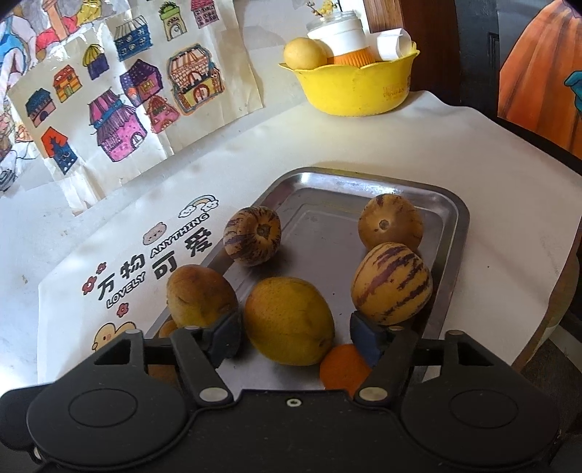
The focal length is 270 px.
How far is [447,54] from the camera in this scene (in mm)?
399

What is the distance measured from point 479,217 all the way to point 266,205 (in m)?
0.213

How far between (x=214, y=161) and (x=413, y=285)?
35.9cm

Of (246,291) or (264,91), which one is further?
(264,91)

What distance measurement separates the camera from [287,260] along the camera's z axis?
0.237 metres

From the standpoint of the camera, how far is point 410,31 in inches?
12.79

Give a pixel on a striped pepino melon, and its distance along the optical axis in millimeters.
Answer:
[391, 283], 139 millimeters

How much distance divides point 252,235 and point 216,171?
0.208 metres

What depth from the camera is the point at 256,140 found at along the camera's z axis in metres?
0.402

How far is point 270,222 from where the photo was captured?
0.225 meters

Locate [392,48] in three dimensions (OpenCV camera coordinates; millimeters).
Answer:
(143, -292, 295)

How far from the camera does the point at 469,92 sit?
47.0 cm

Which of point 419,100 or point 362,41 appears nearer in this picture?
point 362,41

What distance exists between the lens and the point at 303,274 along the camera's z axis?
0.729 feet

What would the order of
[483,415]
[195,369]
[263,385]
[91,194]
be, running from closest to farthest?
[483,415] < [195,369] < [263,385] < [91,194]

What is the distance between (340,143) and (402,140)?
8.3 centimetres

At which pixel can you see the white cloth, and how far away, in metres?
[400, 145], 0.305 metres

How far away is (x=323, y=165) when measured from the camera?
316 mm

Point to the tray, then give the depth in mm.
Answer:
(451, 203), 203 mm

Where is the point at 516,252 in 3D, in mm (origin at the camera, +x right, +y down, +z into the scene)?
(189, 2, 173)
